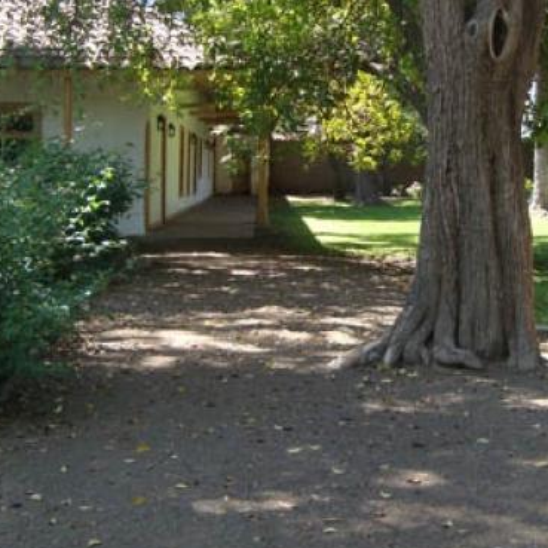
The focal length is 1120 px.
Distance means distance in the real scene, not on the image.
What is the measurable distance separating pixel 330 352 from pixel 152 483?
3735 mm

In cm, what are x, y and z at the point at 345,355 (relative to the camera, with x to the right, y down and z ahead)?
(54, 61, 844)

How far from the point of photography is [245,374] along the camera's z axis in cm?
816

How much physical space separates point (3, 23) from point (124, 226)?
3.95 meters

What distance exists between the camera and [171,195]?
84.3 ft

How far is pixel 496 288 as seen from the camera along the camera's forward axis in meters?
8.02

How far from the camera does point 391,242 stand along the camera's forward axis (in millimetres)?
21818

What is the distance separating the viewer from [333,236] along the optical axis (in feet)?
76.5

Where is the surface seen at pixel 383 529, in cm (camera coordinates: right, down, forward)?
(47, 109, 480)

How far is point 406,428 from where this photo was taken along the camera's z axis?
21.4 feet

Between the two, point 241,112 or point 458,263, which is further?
point 241,112

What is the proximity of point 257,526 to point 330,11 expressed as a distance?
12327mm

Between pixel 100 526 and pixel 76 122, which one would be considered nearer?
pixel 100 526

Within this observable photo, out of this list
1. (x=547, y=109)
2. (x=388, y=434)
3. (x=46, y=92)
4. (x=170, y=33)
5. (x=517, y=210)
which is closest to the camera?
(x=388, y=434)

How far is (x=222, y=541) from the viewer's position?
15.5 feet

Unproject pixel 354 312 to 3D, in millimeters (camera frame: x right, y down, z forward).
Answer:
(840, 403, 11682)

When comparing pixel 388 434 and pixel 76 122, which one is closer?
pixel 388 434

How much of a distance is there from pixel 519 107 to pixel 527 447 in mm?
2831

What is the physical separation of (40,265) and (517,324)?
11.1 ft

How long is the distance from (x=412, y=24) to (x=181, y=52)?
19.1 ft

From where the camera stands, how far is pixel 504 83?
25.5 feet

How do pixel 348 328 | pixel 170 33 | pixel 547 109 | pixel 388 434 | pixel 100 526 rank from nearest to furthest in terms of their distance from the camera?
pixel 100 526 < pixel 388 434 < pixel 348 328 < pixel 547 109 < pixel 170 33

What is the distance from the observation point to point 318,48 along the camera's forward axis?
16.3m
